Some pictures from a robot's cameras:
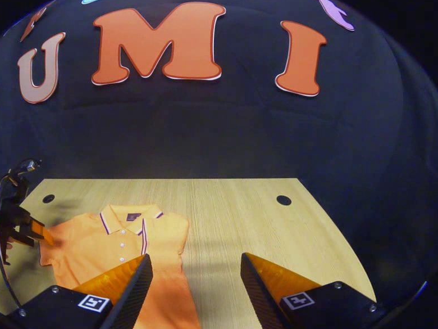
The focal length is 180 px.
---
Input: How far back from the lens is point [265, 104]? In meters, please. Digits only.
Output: 0.483
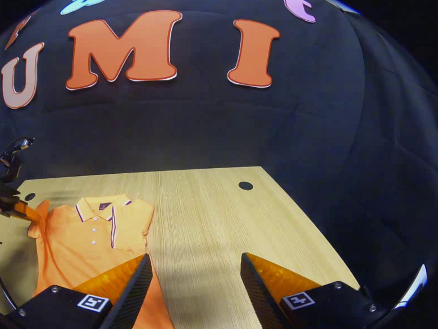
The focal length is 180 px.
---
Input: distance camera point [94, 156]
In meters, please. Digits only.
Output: 0.537
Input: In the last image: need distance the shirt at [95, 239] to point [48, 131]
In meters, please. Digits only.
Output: 0.481
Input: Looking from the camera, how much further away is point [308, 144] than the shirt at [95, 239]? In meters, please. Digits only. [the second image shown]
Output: 0.418
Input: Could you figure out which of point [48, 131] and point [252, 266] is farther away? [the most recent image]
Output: point [48, 131]
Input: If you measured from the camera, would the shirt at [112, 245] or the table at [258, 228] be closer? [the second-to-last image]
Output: shirt
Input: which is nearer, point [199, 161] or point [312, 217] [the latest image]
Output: point [199, 161]
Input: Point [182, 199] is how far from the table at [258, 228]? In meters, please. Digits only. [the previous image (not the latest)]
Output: 0.242
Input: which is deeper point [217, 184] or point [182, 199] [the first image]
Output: point [217, 184]
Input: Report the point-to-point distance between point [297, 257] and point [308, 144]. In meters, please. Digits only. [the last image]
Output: 0.556
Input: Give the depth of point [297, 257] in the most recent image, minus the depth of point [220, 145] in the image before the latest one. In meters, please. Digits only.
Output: -0.216
